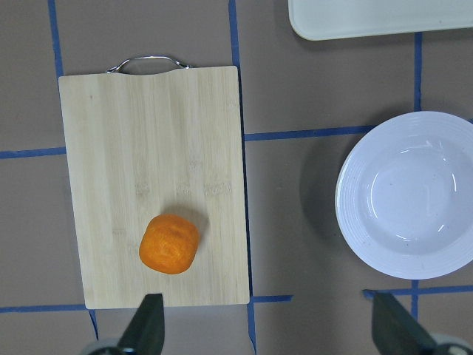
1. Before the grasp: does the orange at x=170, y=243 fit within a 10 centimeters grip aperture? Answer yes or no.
yes
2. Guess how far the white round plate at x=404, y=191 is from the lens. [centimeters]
approximately 47.2 centimeters
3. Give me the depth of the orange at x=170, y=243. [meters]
approximately 0.418 meters
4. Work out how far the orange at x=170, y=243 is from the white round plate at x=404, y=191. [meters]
approximately 0.322 meters
